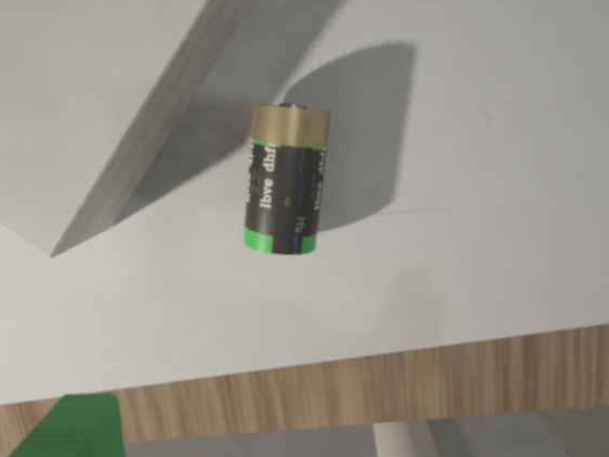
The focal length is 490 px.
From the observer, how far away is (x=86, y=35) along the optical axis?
17.0cm

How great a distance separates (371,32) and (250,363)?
0.565 feet

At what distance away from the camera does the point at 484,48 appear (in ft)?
0.70

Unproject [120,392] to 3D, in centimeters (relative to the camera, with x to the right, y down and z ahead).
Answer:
(-9.9, 8.8, 26.3)

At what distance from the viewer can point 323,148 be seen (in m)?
0.20

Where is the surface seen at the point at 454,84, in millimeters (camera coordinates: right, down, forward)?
(67, -64, 218)

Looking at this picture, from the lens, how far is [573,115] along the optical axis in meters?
0.22

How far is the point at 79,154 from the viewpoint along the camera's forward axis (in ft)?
0.59

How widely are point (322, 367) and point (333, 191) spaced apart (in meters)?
0.09

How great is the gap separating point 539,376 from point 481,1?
0.18 metres

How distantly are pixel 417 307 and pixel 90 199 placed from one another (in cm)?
15.7

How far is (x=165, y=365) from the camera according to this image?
0.26 m

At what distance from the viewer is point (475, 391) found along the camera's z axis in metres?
0.25

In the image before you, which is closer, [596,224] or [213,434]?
[596,224]

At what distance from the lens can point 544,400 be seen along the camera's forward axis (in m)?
0.25

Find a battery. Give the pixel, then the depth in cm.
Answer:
(285, 178), 19.8 cm
